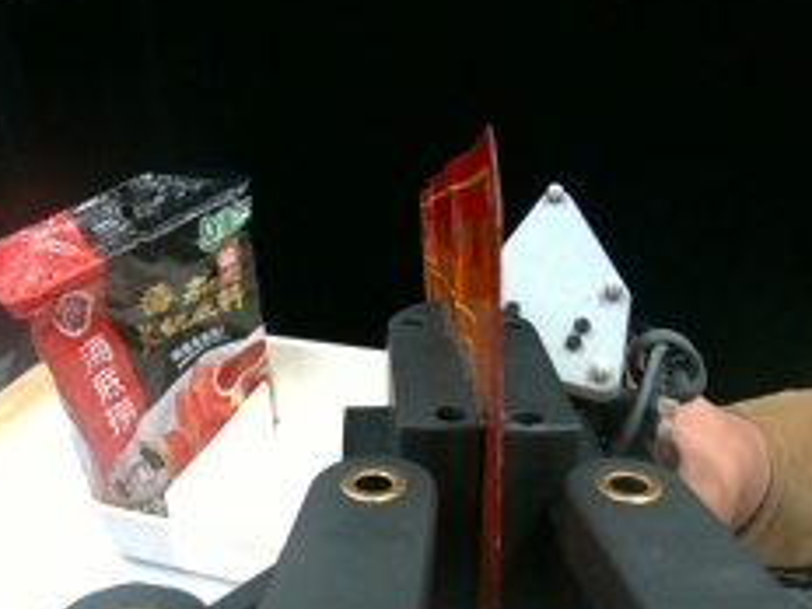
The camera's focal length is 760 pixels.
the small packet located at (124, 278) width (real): 13.2 centimetres.
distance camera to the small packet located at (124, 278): 39.4 centimetres.
